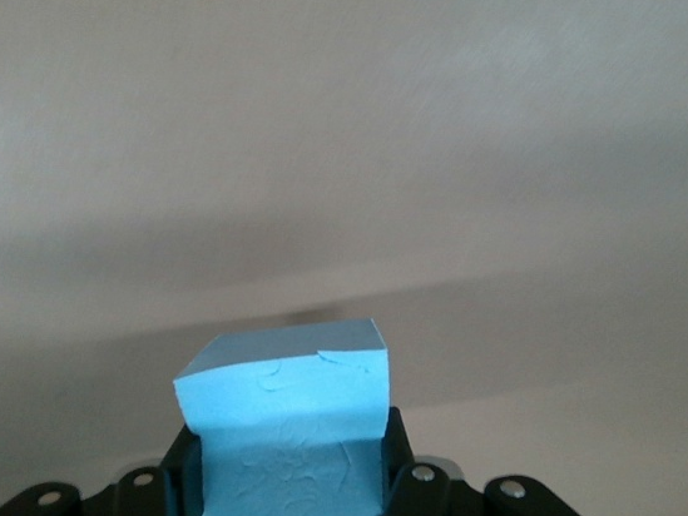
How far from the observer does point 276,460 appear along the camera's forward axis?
0.442ft

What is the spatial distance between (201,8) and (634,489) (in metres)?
0.319

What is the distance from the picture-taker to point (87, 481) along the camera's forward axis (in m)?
0.240

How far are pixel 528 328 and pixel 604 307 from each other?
0.038m

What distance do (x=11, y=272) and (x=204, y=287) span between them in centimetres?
9.0

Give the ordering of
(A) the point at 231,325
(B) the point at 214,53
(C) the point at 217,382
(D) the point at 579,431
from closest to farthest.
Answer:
1. (C) the point at 217,382
2. (B) the point at 214,53
3. (A) the point at 231,325
4. (D) the point at 579,431

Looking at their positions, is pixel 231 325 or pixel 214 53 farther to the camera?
pixel 231 325

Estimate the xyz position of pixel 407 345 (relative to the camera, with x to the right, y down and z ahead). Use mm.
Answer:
(31, 42, 238)

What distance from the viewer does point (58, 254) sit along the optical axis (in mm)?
219

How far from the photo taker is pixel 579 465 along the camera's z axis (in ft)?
0.839

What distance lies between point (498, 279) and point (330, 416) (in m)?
0.129

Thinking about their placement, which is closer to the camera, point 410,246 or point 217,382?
point 217,382

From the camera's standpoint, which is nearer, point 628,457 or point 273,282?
point 273,282

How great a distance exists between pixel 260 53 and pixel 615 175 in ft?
0.561

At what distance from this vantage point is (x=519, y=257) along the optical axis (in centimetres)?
23.2

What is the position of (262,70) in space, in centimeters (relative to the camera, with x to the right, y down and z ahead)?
(-3.6, -8.2, 21.0)

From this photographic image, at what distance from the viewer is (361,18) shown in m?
0.208

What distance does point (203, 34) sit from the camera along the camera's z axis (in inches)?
8.11

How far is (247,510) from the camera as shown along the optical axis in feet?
0.439

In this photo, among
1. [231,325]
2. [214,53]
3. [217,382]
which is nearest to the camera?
[217,382]

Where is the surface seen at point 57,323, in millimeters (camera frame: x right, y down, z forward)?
(-136, 31, 224)

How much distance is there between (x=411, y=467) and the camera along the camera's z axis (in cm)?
11.8

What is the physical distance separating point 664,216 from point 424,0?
15.0cm
